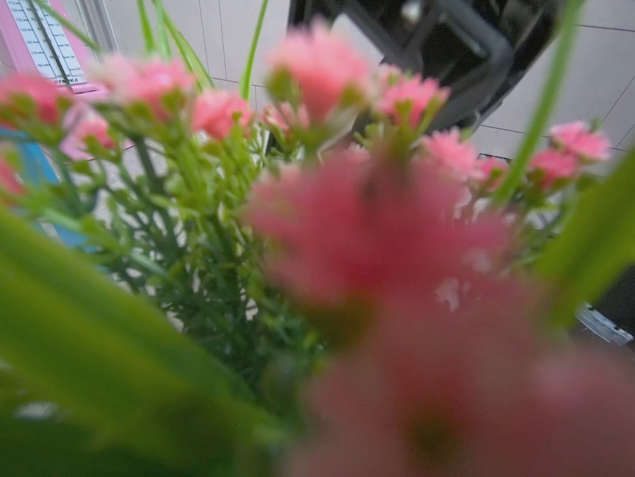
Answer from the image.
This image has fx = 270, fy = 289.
pixel (611, 174) camera distance: 5.3 cm
distance from camera to pixel (177, 402): 6.2 cm
pixel (622, 23) depth estimate: 33.2 cm
pixel (610, 80) range from camera: 36.4 cm
3D dist pixel (610, 89) to pixel (600, 92): 1.0 cm
